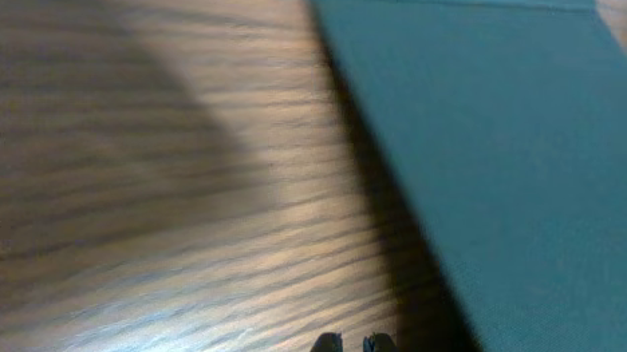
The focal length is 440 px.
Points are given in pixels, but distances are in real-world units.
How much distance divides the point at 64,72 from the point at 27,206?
0.033 meters

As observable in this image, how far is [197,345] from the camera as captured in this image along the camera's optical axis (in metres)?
0.124

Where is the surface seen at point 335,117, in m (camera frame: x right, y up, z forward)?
(0.008, 0.020, 0.151)

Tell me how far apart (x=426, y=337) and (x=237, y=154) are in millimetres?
110

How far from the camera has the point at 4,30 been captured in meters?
0.105

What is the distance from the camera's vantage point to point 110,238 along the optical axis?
0.114 meters

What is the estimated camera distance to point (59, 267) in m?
0.108

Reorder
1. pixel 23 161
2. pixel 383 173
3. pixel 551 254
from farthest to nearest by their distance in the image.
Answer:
1. pixel 383 173
2. pixel 551 254
3. pixel 23 161

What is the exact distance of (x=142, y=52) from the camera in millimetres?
119

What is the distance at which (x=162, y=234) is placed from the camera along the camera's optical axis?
0.121m

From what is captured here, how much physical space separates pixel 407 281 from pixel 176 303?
8.9 centimetres

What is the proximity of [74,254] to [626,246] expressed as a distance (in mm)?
176

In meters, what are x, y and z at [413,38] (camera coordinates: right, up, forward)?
(0.035, 0.048, 0.153)

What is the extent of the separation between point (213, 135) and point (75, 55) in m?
0.038

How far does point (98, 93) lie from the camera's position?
11.4cm

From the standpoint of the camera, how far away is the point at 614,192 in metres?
0.159

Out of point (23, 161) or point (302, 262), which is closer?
point (23, 161)

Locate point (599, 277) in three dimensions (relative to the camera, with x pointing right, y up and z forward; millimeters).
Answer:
(95, -34, 133)

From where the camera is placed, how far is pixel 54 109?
0.109m

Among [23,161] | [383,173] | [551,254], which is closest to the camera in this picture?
[23,161]

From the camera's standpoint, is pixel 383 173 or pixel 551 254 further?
pixel 383 173

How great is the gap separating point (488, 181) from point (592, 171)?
0.192ft

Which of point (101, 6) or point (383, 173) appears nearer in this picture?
point (101, 6)
